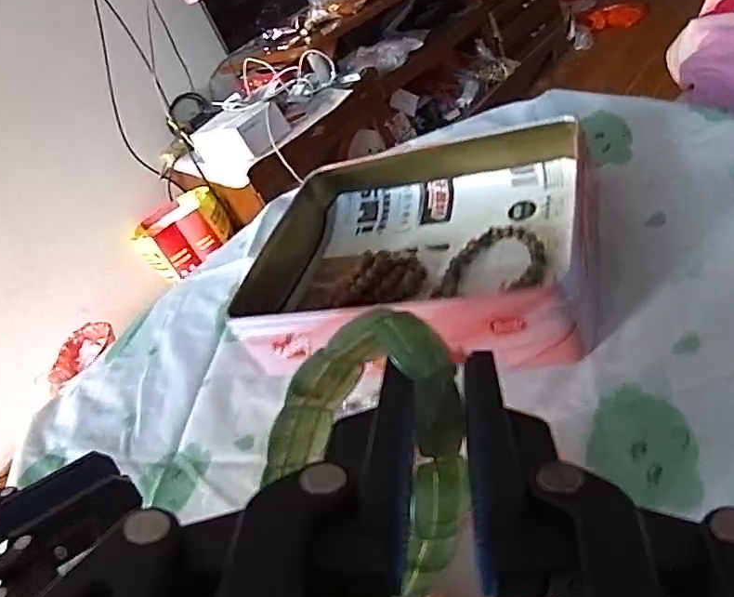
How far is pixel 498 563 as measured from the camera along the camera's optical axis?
6.9cm

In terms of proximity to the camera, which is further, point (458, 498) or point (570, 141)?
point (570, 141)

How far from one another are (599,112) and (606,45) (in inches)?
72.67

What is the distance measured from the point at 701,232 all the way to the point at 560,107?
18.0 centimetres

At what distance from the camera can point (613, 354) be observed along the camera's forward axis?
0.790 feet

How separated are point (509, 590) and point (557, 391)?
0.611 feet

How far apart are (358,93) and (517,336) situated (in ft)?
3.97

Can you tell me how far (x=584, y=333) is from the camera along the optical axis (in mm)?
244

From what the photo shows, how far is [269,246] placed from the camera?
0.36 metres

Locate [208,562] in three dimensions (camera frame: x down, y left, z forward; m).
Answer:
(0.037, 0.023, 0.072)

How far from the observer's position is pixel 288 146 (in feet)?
4.04

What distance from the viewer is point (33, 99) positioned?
126.4 centimetres

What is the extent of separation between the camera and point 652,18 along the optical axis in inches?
74.46

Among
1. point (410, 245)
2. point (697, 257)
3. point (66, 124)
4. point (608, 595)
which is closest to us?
point (608, 595)

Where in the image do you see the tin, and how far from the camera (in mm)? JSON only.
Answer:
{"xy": [437, 230], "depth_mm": 370}

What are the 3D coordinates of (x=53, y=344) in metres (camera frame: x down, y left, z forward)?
(0.157, 0.905, 1.465)

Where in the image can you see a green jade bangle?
(345, 379)

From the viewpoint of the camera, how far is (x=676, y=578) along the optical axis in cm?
6.3

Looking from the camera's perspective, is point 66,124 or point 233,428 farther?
point 66,124
